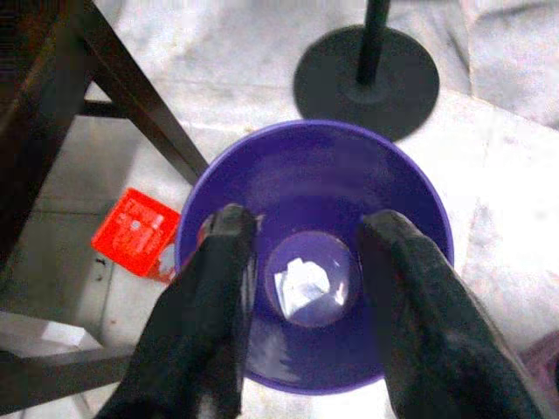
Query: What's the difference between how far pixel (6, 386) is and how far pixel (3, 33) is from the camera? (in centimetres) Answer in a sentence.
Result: The extra depth of pixel (6, 386) over pixel (3, 33) is 8.1 centimeters.
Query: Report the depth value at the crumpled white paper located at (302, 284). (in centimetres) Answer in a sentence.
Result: The depth of the crumpled white paper located at (302, 284) is 59.2 centimeters.
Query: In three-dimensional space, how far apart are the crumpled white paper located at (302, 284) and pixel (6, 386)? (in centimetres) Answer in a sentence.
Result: The direct distance between the crumpled white paper located at (302, 284) and pixel (6, 386) works out to 39.6 centimeters.
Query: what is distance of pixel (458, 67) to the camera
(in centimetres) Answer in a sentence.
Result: Pixel (458, 67) lies at roughly 70.7 centimeters from the camera.
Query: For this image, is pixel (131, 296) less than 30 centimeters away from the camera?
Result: no
